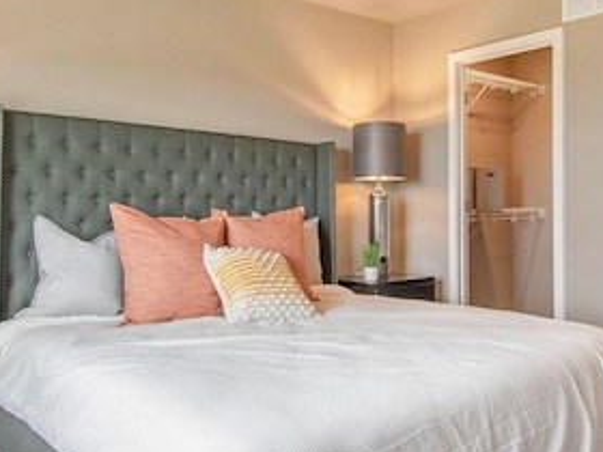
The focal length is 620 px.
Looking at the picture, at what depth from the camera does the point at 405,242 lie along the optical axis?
4600 millimetres

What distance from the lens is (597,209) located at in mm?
3483

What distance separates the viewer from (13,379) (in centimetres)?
222

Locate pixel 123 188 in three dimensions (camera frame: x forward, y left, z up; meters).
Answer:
(3.17, 0.90, 0.20)

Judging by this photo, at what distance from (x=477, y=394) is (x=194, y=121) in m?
2.48

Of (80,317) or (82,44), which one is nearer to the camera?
(80,317)

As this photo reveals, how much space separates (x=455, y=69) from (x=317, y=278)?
5.88 feet

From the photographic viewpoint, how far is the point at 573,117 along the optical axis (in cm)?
356

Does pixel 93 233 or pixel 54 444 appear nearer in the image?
pixel 54 444

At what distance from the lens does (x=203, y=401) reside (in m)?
1.49

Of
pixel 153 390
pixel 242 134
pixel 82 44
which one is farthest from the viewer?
pixel 242 134

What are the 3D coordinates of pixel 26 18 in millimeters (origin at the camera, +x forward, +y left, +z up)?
(3022, 1337, 1021)

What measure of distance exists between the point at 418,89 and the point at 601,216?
1635 mm

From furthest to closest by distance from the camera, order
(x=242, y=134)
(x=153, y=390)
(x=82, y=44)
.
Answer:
(x=242, y=134) > (x=82, y=44) > (x=153, y=390)

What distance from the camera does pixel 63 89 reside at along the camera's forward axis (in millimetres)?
3138

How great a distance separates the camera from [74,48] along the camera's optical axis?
3165mm

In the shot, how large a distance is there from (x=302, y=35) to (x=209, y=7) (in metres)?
0.71

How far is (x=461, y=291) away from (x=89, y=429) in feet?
10.1

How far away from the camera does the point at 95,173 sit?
10.1ft

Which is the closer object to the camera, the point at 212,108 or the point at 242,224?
the point at 242,224

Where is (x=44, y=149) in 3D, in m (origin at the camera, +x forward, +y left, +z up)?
(2.95, 1.21, 0.37)

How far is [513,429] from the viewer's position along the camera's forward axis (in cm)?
166

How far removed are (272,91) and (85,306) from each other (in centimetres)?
188
